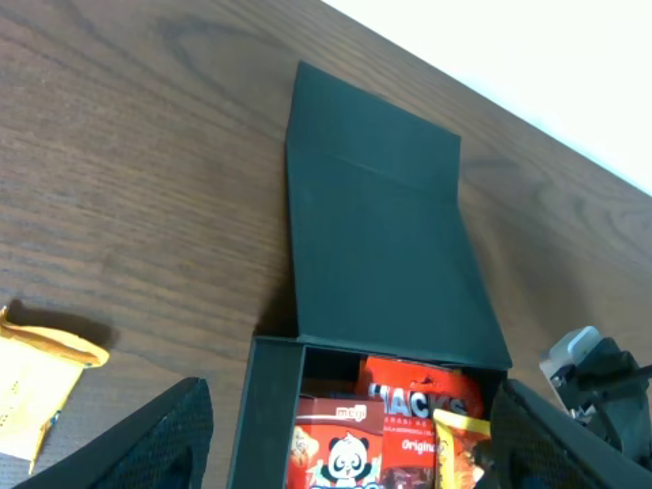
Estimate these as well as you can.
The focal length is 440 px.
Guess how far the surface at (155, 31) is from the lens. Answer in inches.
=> 13.2 in
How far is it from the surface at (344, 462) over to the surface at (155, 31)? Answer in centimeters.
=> 33.2 cm
